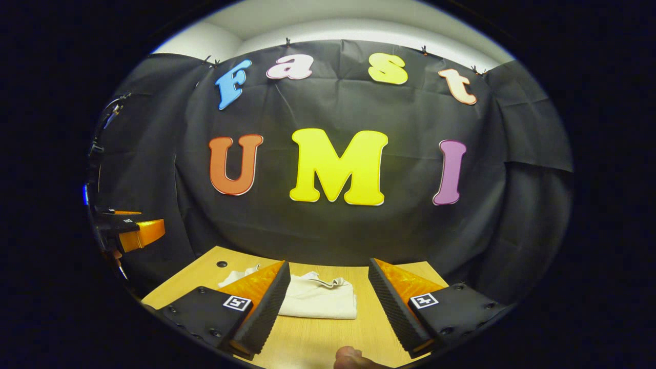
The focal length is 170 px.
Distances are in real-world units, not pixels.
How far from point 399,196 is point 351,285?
437mm

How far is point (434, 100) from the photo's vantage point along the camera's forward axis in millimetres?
548

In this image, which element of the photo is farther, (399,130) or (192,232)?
(192,232)

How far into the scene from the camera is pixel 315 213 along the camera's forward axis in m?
0.641

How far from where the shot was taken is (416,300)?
6.0 centimetres

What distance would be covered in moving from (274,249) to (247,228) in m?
0.169

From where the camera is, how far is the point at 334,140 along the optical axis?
602 millimetres

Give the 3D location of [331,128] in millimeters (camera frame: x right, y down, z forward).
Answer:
(9, -264, 599)

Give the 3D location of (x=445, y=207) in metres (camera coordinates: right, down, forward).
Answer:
(0.527, 0.098, 0.606)

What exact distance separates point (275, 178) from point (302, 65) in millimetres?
655

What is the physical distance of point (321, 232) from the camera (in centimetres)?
65.4

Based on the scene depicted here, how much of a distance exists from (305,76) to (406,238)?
3.151ft

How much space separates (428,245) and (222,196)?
102.3 cm

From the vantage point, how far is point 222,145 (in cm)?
64.8

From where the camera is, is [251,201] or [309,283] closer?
[309,283]

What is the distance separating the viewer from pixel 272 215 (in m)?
0.658

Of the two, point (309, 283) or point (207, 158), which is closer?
point (309, 283)

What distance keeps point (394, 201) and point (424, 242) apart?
29.5 cm

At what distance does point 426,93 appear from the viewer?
0.549m

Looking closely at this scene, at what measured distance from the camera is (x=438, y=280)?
19.45 inches

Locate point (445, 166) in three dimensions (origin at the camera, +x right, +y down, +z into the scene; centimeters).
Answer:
(50.7, -10.8, 57.8)
